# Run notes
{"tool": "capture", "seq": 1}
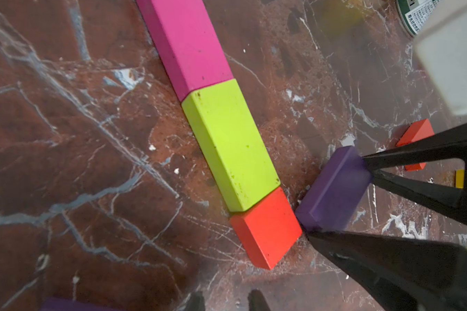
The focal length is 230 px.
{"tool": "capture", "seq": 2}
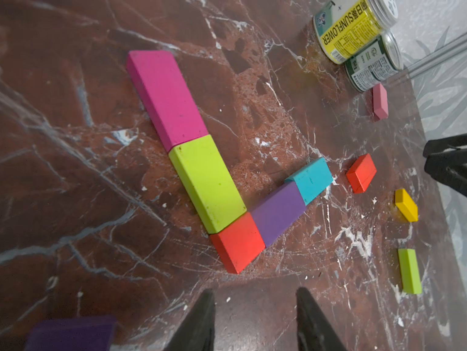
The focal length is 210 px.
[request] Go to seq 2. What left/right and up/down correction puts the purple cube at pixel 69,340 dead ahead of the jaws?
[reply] Left by 7.9 centimeters and down by 0.6 centimeters.
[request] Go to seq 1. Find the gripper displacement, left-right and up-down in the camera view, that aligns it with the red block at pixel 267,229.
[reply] Right by 2.1 centimeters and up by 0.9 centimeters.
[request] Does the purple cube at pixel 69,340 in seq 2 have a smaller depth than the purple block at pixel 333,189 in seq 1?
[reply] Yes.
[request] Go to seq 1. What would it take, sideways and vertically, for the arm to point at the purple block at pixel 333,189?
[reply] Right by 6.7 centimeters and up by 1.2 centimeters.
